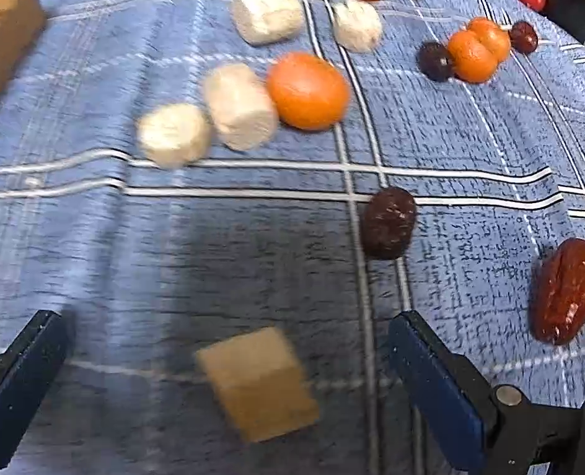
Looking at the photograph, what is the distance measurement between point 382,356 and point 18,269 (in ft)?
0.455

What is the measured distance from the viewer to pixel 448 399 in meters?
0.079

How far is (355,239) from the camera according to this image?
143 mm

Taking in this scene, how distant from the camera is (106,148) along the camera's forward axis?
0.488ft

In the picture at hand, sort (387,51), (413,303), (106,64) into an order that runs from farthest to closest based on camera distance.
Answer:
(387,51)
(106,64)
(413,303)

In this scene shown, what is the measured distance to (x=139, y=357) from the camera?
11.4cm

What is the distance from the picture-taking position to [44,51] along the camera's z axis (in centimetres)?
18.2

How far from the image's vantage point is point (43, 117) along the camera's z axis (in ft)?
0.512

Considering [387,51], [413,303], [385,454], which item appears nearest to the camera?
[385,454]

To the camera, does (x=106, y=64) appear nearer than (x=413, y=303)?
No

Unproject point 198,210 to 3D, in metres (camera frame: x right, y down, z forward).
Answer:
(-0.036, -0.010, 0.141)

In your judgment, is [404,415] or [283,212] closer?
[404,415]

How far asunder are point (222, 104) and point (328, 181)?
53 millimetres

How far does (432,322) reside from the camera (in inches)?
5.11

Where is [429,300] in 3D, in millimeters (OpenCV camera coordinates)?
(51, 24, 134)

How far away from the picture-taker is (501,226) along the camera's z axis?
151 mm

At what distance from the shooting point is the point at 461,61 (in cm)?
18.5

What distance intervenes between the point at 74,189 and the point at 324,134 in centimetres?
11.1

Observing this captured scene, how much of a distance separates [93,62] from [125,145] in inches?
2.91

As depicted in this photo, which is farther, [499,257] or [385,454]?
[499,257]

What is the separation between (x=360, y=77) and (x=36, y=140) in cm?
17.0

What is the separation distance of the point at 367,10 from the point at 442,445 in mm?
211

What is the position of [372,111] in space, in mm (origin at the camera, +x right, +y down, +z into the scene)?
(40, -60, 175)
